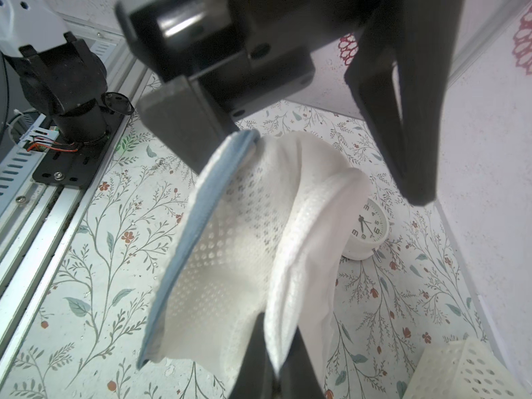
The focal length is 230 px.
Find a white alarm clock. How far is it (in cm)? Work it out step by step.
Position in the image: (371, 229)
Edge pixels: (357, 260), (381, 206)
Size in the image = sqrt((381 - 357)^2 + (260 - 206)^2) = 59 px
Real size ≈ 10.6 cm
Depth = focal length * real size / size in the image = 230 * 10.6 / 59 = 41.3 cm
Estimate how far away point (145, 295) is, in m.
0.308
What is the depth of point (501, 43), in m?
0.513
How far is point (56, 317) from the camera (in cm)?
27.2
